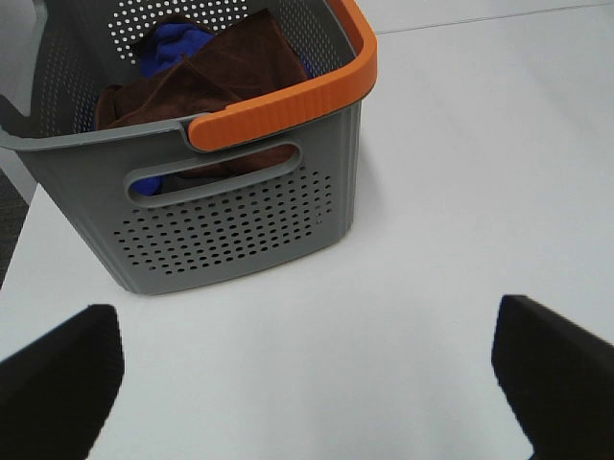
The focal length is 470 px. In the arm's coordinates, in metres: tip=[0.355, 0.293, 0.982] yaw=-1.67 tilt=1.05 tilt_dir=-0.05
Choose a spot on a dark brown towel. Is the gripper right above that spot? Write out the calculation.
Dark brown towel: at (206, 78)
Spot straight below the gripper: below the image
Offset right in the image: about -0.114 m
Offset up in the image: about 0.371 m
Image right, in the arm's axes = (cos(yaw), sin(yaw)) = (cos(-1.67), sin(-1.67)) = (-0.099, -0.995)
Image up, in the arm's axes = (-sin(yaw), cos(yaw)) = (0.995, -0.099)
Move = offset right * image right + offset up * image up = -0.114 * (-0.099, -0.995) + 0.371 * (0.995, -0.099) = (0.380, 0.077) m
Target = tip + move = (0.355, 0.293) + (0.380, 0.077) = (0.735, 0.370) m
Length of the move = sqrt(0.380^2 + 0.077^2) = 0.388 m
Lined up (within 0.02 m)? 0.388 >= 0.02, so no
